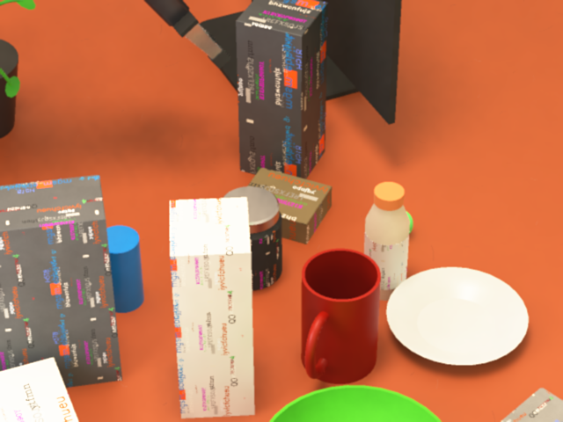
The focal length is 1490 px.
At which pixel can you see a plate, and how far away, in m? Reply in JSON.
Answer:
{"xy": [456, 316], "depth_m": 1.521}

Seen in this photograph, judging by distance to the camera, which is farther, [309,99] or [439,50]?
[439,50]

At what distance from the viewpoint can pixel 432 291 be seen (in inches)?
60.70

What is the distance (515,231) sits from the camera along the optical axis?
1.63 m

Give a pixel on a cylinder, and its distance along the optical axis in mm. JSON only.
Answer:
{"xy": [126, 268], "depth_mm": 1494}

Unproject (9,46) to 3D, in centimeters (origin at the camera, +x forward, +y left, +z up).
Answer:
(174.7, 31.9, 19.3)

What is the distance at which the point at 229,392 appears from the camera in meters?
1.40

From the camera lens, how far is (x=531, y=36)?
1.93 m

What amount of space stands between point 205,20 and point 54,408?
2.393 ft

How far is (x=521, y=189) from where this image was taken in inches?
66.33

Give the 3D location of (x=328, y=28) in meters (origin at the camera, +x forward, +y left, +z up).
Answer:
(1.721, -0.054, 0.211)

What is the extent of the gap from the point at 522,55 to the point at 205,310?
28.82 inches

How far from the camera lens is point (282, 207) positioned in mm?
1614

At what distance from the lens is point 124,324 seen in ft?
4.98

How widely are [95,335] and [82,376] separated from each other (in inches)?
2.19

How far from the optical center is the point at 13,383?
138.2 centimetres

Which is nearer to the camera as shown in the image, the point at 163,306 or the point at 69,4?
the point at 163,306

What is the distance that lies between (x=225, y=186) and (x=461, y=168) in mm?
272

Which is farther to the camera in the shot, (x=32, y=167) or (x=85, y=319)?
(x=32, y=167)
